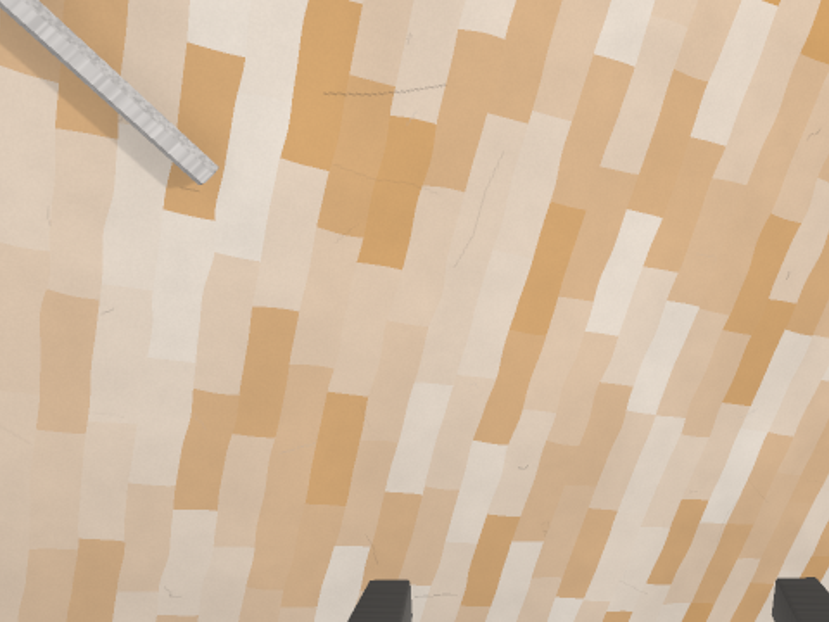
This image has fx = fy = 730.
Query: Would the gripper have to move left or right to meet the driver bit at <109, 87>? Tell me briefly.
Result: From what I can see, left.
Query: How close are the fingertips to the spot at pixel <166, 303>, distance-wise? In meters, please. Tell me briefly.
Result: The fingertips are 0.170m from the spot at pixel <166, 303>.
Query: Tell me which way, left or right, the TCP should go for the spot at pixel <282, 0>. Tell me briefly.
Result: Left, judging by the image.
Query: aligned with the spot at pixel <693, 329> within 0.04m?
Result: no
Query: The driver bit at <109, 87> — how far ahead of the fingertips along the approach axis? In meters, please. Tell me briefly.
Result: I'd say 0.095m.
